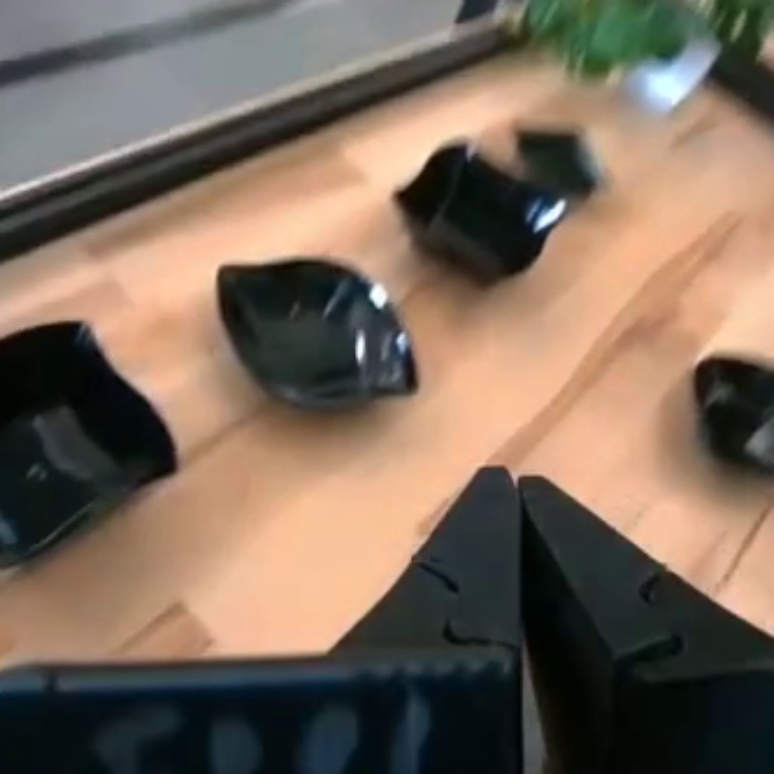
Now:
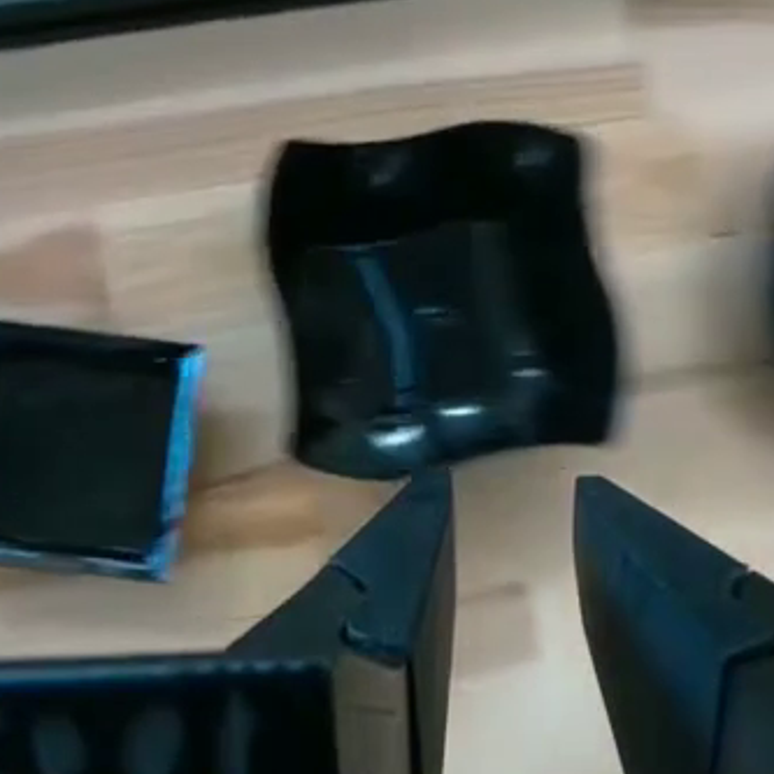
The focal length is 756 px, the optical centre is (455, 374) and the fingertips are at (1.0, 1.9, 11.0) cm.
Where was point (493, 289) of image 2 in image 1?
[63, 435]
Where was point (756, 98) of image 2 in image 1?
[191, 271]
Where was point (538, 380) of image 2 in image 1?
[124, 473]
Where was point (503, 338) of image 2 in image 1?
[87, 470]
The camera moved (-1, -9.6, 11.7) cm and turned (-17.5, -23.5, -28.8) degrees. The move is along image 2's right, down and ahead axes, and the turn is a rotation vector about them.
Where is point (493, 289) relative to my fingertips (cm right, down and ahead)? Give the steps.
Match in image 1: (63, 435)
Lens distortion: small
With the camera's turn undone = (63, 435) rotated by (17.5, 23.5, 28.8) degrees = (457, 101)
Shift in y = 101 - 289 = -188 px
Pixels from centre = 101 - 374 = -273 px
Depth = (focal length × move down - pixels from centre × move ahead) / shift = (756 × (-9.6) - (-273) × 11.7) / (-188) = (-7257.6 - (-3194.1)) / (-188) = -4063.5 / (-188) = 21.6 cm
Right of the camera = (x - centre x) × depth / focal length = (493 - 455) × 21.6 / 756 = 1.1 cm
Down from the camera = (y - centre y) × depth / focal length = (289 - 374) × 21.6 / 756 = -2.4 cm
Offset = (right, down, depth) - fingertips = (1.1, -2.4, 21.6) - (1.0, 1.9, 11.0) = (0.1, -4.3, 10.6) cm
Is that point where the fingertips would close? no
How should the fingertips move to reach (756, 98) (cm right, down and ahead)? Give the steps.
Match in image 1: (191, 271)
Lens distortion: small
With the camera's turn undone = (191, 271) rotated by (17.5, 23.5, 28.8) degrees = (638, -14)
Shift in x = 638 - 756 = -118 px
Pixels from centre = 638 - 455 = 183 px
Depth = (focal length × move right - pixels from centre × move ahead) / shift = (756 × (-1) - 183 × 11.7) / (-118) = (-756 - 2141.1) / (-118) = -2897.1 / (-118) = 24.6 cm
Right of the camera ≈ 9.9 cm
Down from the camera ≈ -9.1 cm
Offset = (right, down, depth) - fingertips = (9.9, -9.1, 24.6) - (1.0, 1.9, 11.0) = (8.9, -11.0, 13.6) cm
Is that point where the fingertips would close? no
